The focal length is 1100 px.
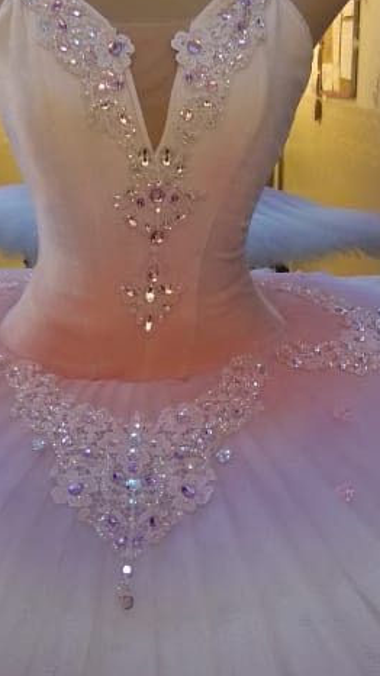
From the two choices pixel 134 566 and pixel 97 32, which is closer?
pixel 134 566

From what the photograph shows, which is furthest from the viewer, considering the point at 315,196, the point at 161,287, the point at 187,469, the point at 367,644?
the point at 315,196

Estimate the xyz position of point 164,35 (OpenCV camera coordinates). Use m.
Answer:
(-0.02, -0.28, 1.03)

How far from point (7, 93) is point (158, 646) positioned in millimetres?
556

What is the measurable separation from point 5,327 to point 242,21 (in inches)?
14.8

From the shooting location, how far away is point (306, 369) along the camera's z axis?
1030mm

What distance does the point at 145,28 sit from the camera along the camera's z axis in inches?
40.7

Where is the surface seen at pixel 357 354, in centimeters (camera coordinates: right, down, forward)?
(16, 2, 106)

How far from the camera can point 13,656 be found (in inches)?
28.5

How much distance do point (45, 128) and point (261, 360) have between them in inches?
11.6

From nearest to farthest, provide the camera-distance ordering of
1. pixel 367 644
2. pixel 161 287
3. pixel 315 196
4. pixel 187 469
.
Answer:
pixel 367 644 < pixel 187 469 < pixel 161 287 < pixel 315 196

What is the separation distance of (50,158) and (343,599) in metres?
0.50

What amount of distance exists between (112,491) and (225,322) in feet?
0.88

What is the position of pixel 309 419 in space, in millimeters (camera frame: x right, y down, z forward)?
(102, 71, 949)

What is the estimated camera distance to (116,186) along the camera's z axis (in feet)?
3.31

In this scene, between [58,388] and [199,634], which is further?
[58,388]

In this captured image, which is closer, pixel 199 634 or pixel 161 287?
pixel 199 634

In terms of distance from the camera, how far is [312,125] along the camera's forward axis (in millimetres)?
1330

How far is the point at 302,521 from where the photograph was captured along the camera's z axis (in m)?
0.82

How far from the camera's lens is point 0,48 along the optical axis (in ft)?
3.42

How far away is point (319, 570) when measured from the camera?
0.78m

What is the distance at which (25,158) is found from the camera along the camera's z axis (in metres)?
1.05

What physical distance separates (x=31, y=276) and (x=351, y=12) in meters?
0.50
